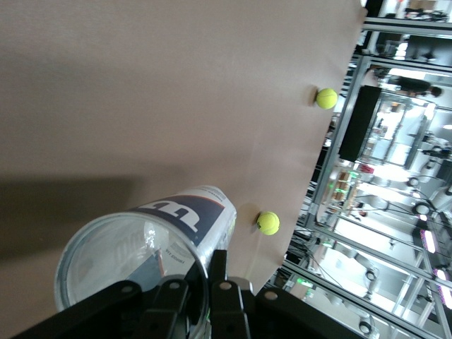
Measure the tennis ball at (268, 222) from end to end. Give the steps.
True span ≈ 6.9 cm
Opposite edges: (268, 211), (268, 234)
Apparent span = 234 - 211 = 23 px
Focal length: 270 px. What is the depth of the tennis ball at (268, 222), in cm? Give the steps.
Distance from the camera = focal length · true span / apparent span = 270 · 6.9 / 23 = 81.0 cm
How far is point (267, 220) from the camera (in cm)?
79.5
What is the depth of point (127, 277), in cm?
17.2
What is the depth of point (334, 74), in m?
1.05
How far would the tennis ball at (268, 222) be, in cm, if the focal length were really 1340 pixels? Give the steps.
Distance from the camera = focal length · true span / apparent span = 1340 · 6.9 / 23 = 402.0 cm
